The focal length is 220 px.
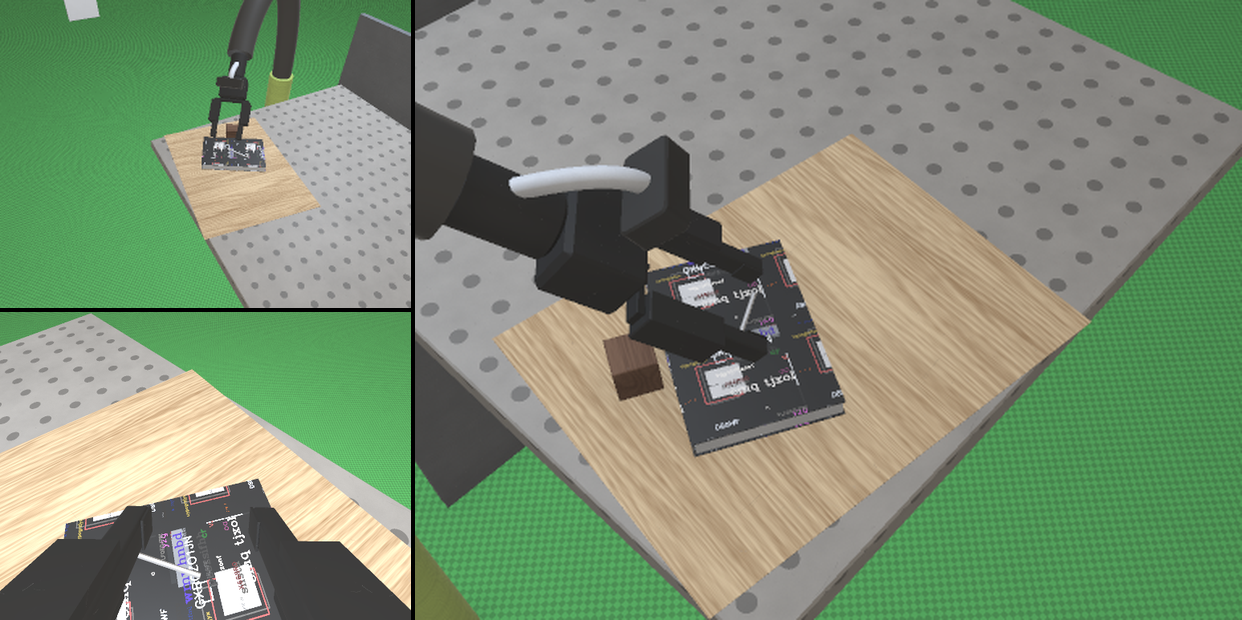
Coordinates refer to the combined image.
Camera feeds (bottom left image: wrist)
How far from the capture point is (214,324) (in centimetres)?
213.0

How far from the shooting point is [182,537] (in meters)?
0.181

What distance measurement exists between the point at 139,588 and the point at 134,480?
108mm

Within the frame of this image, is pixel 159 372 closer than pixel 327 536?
No

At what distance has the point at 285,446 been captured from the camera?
252 millimetres

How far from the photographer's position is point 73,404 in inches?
12.37

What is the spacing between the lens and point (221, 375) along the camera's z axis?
5.418ft

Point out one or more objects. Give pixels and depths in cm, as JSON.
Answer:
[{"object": "book", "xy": [199, 547], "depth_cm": 17.6}]

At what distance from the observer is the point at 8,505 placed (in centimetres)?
22.7

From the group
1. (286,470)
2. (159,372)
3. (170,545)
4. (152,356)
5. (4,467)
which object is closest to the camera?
(170,545)

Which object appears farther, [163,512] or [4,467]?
[4,467]

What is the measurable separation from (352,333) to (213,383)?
1.356 metres

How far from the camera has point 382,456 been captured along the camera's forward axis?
46.04 inches

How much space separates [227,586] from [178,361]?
1.894 meters

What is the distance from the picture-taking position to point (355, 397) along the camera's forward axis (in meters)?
1.443

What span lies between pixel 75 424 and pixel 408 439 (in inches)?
62.97

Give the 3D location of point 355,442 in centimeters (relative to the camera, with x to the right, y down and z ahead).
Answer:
(83.4, -13.1, 123.3)

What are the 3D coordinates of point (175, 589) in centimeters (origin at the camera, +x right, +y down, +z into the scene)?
(-2.2, 8.9, 15.9)
